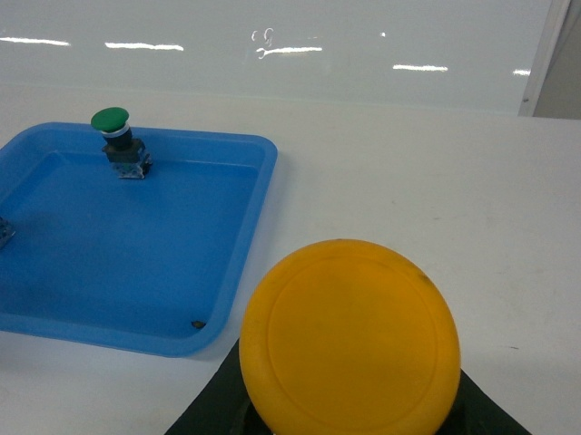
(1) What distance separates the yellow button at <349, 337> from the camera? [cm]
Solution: 6.3 cm
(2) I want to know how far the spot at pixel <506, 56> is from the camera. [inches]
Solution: 18.8 in
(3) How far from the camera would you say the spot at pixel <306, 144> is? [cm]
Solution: 46.0 cm
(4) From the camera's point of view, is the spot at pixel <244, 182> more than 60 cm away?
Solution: no
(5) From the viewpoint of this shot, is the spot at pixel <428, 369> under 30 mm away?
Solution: no
